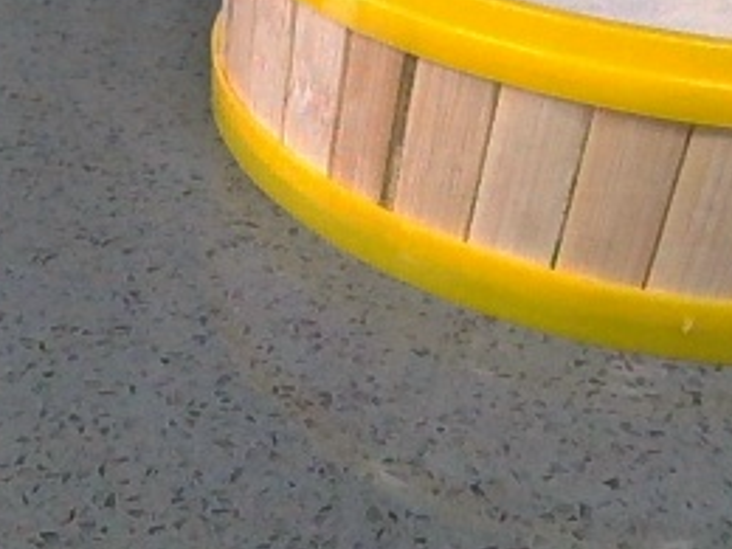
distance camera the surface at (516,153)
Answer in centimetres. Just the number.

22.2

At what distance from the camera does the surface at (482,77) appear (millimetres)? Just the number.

216

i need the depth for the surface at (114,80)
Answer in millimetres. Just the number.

312

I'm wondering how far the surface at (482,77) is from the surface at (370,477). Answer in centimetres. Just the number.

7.7

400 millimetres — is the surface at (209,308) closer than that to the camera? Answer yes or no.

Yes.

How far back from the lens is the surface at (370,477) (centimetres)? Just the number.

19.9

